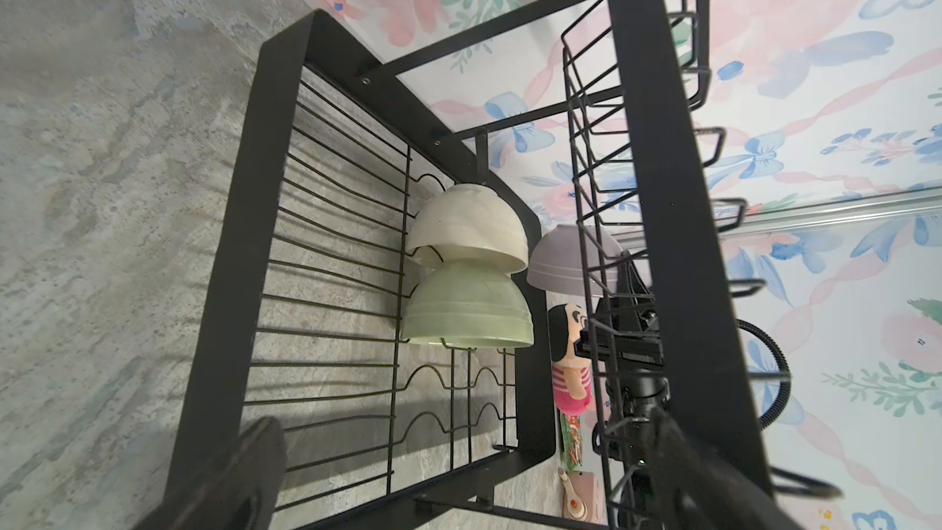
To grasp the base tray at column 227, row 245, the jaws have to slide left.
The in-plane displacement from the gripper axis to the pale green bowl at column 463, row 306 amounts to 4 mm to the left and 98 mm down.
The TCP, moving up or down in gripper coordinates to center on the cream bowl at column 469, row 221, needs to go 55 mm down.
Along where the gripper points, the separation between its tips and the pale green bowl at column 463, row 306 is 162 mm.
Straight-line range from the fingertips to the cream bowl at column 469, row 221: 216 mm.
